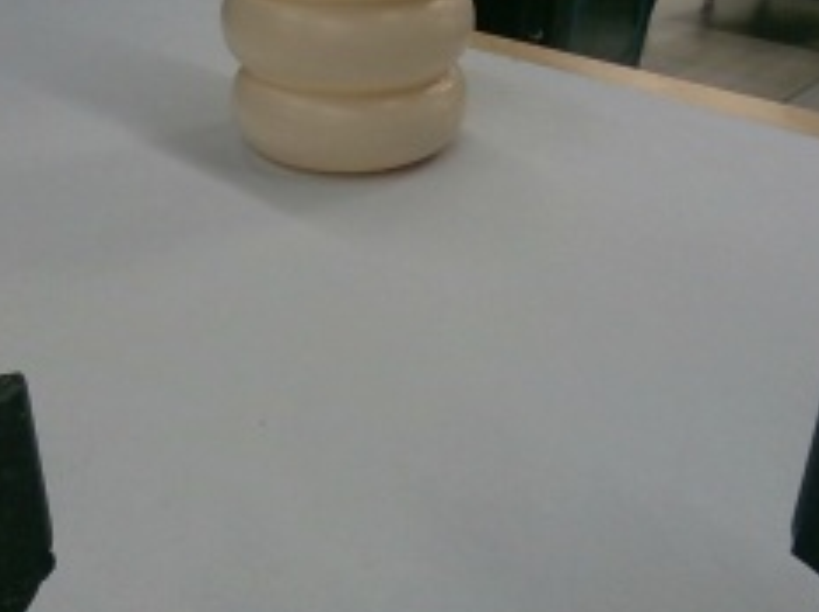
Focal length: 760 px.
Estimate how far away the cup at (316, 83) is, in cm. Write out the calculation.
Actual size ≈ 9.4 cm
Edges: (236, 83), (463, 83)
Apparent size = 463 - 236 = 227 px
Distance = focal length × actual size / apparent size = 760 × 9.4 / 227 = 31.5 cm
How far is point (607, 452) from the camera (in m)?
0.19
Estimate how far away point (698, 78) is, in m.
2.53
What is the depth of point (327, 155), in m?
0.30
